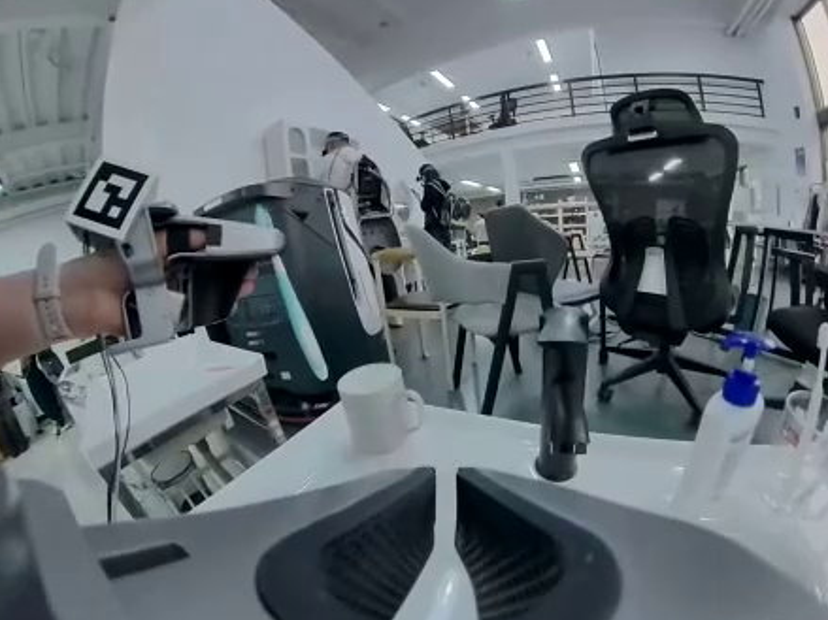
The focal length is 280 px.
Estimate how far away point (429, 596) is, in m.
0.177
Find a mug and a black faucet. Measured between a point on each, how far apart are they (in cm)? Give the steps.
Mug: at (385, 411), depth ≈ 32.4 cm
Black faucet: at (564, 326), depth ≈ 22.2 cm
Gap across the image ≈ 19.4 cm
Depth gap = 32.4 − 22.2 = 10.2 cm
Total distance = √(gap across the image² + depth gap²) = √(19.4² + 10.2²) = 21.9 cm
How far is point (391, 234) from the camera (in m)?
2.010
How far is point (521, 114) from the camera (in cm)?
463.8
